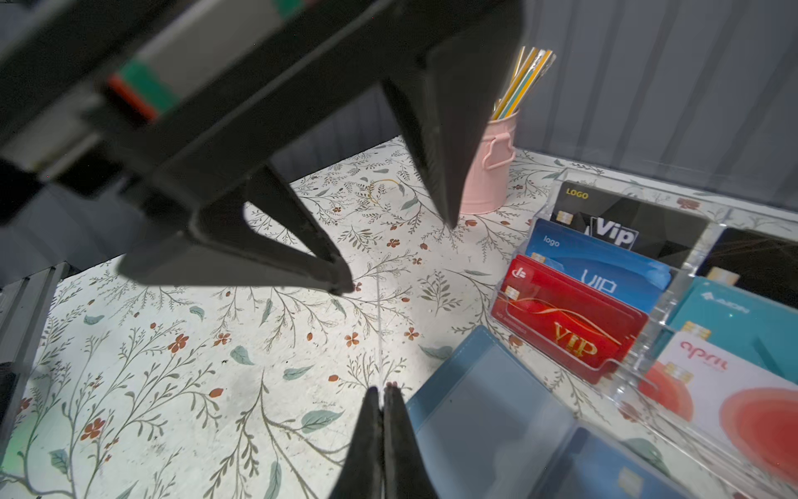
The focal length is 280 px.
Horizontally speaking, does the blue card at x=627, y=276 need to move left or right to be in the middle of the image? Left.
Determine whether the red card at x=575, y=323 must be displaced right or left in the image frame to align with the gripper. Left.
